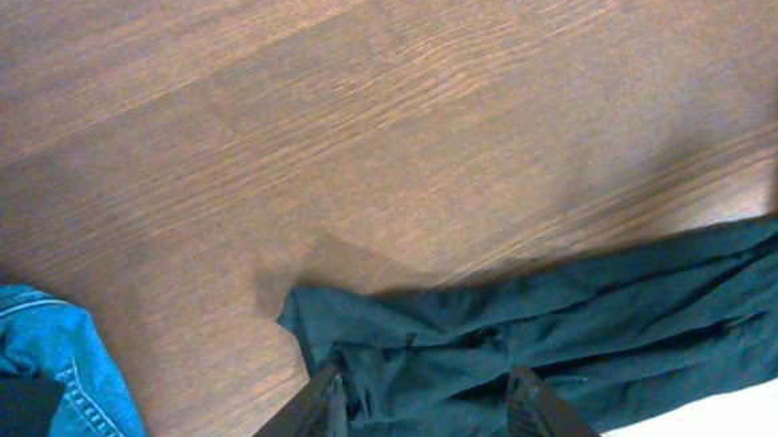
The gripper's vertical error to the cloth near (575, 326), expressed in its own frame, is 5.8 inches down.
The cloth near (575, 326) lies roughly 11.0 inches from the fingertips.
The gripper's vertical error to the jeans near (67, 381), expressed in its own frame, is 6.4 inches down.
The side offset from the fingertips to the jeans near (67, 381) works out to 10.4 inches to the left.
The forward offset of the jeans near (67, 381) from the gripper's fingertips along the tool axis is 6.4 inches.
